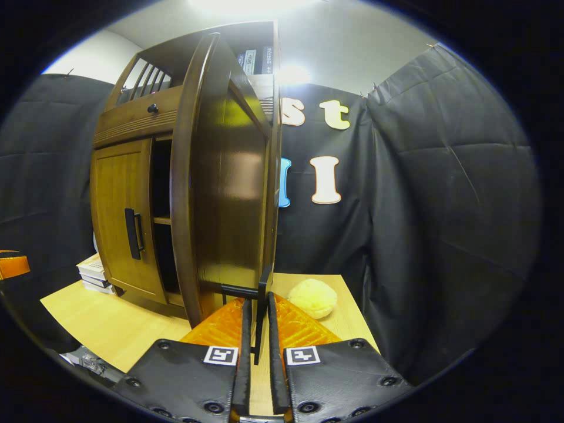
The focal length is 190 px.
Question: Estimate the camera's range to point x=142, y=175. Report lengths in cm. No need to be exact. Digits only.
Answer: 35

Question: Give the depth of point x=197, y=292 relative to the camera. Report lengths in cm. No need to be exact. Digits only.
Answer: 11

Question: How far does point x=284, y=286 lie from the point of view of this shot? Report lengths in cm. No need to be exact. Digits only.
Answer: 72

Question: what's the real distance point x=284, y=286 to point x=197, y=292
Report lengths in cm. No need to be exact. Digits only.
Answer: 68

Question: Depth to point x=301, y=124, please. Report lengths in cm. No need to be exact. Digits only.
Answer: 98

